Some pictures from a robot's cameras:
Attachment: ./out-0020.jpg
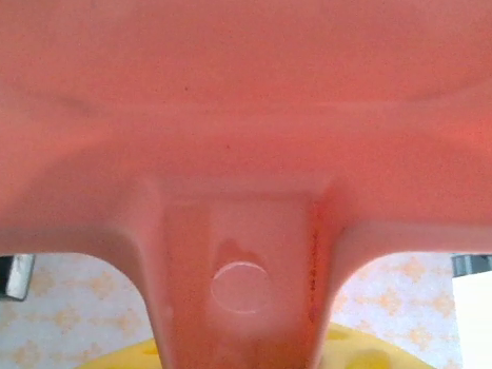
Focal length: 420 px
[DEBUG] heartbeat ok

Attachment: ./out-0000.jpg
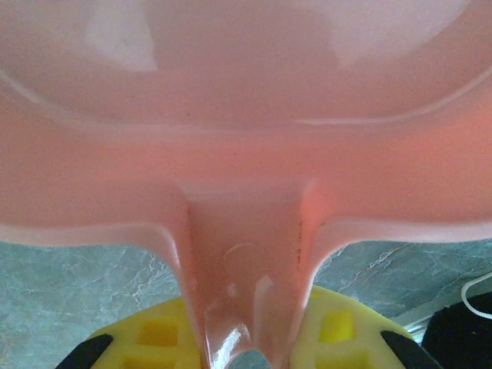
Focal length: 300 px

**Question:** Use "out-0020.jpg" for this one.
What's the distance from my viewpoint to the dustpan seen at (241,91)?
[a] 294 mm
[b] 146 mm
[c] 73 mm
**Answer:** [c] 73 mm

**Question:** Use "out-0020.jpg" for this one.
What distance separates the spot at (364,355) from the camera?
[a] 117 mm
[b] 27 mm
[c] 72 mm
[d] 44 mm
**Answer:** [c] 72 mm

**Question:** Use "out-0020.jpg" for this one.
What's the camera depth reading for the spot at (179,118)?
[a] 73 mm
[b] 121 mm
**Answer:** [a] 73 mm

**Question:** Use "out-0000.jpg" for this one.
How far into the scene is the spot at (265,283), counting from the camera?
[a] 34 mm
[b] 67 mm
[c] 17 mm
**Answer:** [b] 67 mm

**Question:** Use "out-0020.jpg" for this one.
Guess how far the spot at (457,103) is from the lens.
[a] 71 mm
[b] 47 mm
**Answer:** [a] 71 mm

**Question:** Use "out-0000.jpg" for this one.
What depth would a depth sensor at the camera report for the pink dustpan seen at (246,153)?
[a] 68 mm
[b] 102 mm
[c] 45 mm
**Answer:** [a] 68 mm

